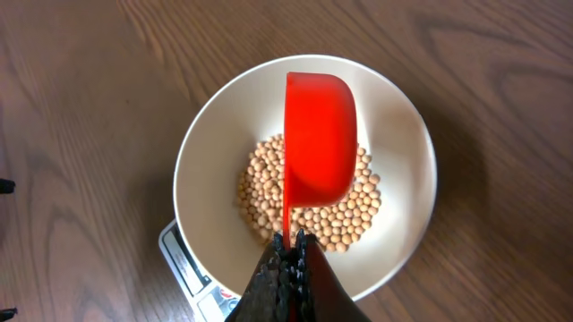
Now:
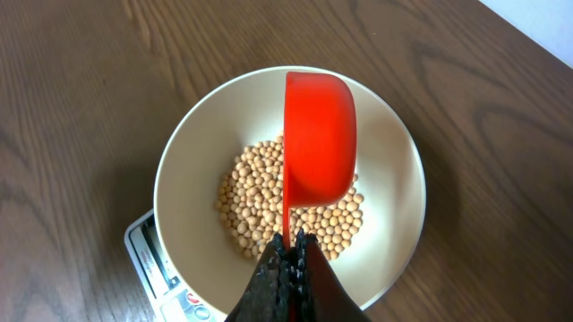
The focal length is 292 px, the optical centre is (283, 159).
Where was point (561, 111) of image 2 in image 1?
out of view
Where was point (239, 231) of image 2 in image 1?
[260, 223]
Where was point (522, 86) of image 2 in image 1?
[545, 40]
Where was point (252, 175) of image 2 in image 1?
[266, 169]
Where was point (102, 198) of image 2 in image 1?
[136, 208]
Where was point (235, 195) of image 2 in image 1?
[253, 190]
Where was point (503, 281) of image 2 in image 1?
[546, 249]
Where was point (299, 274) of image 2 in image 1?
on the gripper
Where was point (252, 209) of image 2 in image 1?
[270, 202]
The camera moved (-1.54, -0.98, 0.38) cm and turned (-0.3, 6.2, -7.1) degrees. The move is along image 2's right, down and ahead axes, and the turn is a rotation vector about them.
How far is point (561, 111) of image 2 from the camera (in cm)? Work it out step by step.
In image 1: out of view, so can't triangulate
Depth by eye ≈ 28.1 cm
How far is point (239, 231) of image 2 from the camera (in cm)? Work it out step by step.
In image 1: (260, 223)
Lens distortion: small
Without the rotation = (260, 223) rotated by (0.3, -6.2, 7.1) degrees = (220, 217)
Parallax in x = 220 − 239 = -19 px
Pixels from centre = 220 − 283 = -63 px
Depth = (focal length × move right − pixels from centre × move ahead) / parallax = (292 × (-1.54) − (-63) × 0.38) / (-19) = (-449.68 − (-23.94)) / (-19) = -425.74 / (-19) = 22.4 cm
